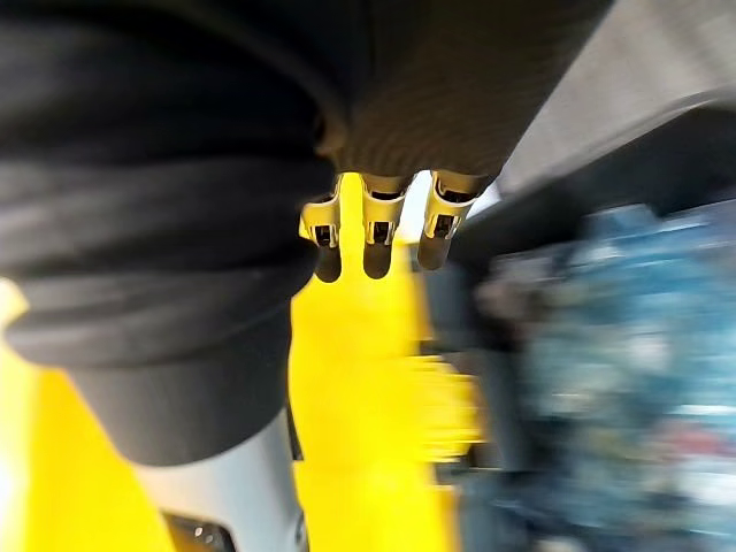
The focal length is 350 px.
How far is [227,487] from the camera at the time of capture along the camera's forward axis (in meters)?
0.066

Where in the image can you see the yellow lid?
(368,391)

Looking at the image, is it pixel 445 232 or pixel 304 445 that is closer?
pixel 445 232

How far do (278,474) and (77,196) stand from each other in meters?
0.063

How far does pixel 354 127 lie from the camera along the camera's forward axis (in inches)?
2.72

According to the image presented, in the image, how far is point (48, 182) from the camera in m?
0.040

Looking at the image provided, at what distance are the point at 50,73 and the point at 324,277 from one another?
0.454ft

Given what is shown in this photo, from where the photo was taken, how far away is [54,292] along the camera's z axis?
48mm

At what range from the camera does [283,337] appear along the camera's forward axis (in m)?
0.067

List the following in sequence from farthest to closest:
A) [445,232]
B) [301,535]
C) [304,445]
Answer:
[304,445] → [445,232] → [301,535]

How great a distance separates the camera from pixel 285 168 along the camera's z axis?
53mm

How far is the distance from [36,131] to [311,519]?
0.950ft

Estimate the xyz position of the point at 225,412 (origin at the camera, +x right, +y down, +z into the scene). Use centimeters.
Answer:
(-2.3, 2.2, 6.1)

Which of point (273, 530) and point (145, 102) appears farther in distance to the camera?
point (273, 530)

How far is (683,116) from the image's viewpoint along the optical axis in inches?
7.29

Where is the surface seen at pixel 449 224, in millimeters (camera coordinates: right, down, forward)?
(41, -29, 154)

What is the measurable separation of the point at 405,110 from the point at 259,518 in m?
0.089

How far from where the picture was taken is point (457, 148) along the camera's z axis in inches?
3.14
